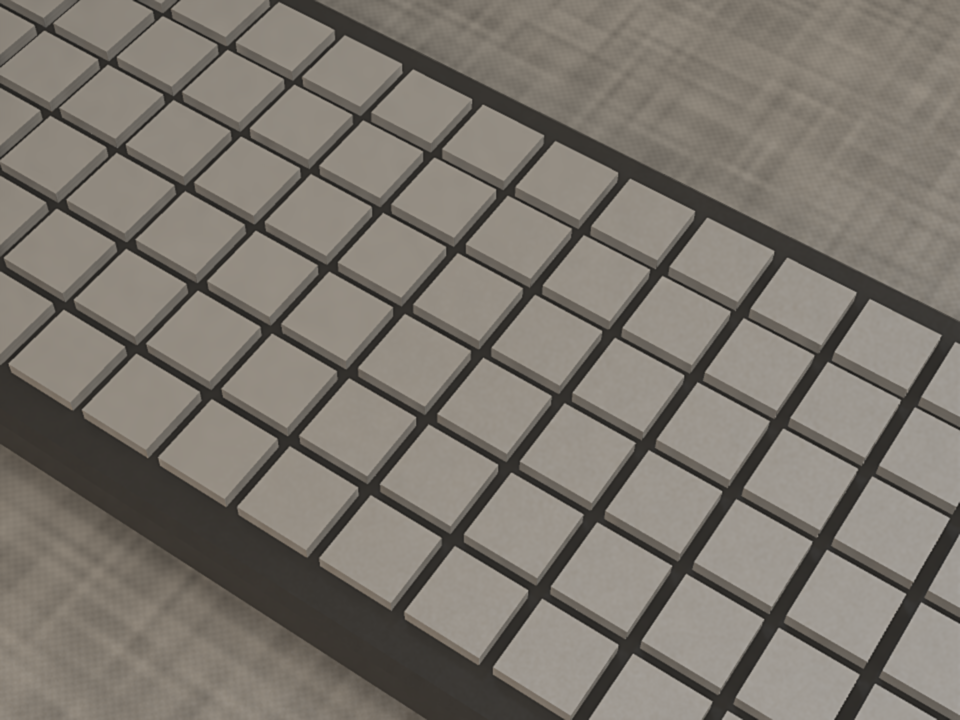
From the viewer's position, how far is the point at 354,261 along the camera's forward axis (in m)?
0.339

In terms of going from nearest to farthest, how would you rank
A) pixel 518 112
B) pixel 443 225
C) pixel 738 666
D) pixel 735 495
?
pixel 738 666 < pixel 735 495 < pixel 443 225 < pixel 518 112

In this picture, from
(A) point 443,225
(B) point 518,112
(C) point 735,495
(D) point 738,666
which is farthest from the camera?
(B) point 518,112

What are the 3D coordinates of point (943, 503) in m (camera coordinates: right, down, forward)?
(0.087, 0.027, 0.310)

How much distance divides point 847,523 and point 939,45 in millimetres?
151

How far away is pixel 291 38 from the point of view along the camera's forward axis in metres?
0.375

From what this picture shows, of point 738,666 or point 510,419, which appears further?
point 510,419

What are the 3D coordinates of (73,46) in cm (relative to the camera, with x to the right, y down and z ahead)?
(-9.2, -7.1, 37.2)

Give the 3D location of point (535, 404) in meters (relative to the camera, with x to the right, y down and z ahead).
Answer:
(0.011, 0.009, 0.320)

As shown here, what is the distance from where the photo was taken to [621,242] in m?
0.343

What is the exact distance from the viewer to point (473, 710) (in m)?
0.286

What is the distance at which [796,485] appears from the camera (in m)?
0.310

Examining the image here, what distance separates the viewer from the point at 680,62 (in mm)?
397

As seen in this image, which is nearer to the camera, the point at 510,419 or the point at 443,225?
the point at 510,419

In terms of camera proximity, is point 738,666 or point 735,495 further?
point 735,495

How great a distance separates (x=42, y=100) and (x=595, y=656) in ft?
0.580

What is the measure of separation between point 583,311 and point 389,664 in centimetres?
8.5

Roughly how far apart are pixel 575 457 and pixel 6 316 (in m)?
0.117

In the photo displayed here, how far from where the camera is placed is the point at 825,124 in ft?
1.269

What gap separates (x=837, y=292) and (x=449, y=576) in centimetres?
10.3

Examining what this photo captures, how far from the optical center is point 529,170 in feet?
1.174

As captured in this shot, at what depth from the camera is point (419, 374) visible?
0.323 m

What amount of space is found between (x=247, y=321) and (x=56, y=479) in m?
0.049
